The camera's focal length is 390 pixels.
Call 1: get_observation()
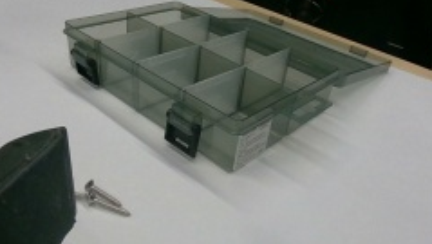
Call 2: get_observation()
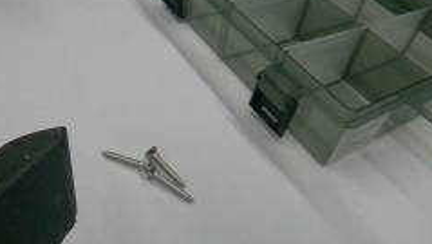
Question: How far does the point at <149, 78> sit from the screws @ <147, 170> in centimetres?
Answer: 6.8 cm

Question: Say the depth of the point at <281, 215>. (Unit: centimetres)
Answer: 17.7 cm

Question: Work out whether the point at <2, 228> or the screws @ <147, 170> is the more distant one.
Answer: the screws @ <147, 170>

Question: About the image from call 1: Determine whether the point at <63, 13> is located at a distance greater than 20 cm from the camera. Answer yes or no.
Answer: yes

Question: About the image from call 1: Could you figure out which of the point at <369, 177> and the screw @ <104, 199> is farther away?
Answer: the point at <369, 177>

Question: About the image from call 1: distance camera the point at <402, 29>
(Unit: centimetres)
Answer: 173.9 cm

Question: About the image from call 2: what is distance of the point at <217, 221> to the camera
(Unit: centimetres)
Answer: 17.1 cm

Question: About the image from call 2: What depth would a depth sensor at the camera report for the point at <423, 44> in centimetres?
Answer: 26.4 cm

